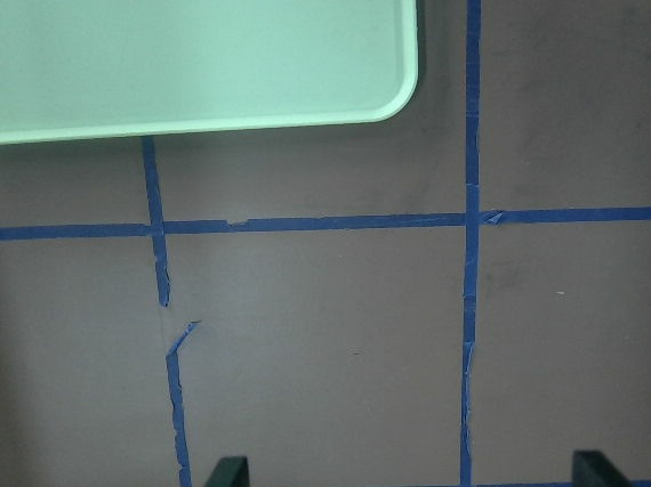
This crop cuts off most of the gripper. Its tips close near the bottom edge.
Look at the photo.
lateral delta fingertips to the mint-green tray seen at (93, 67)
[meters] 0.213 meters to the left
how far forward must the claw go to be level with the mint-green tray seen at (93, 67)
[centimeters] 24.0 centimeters
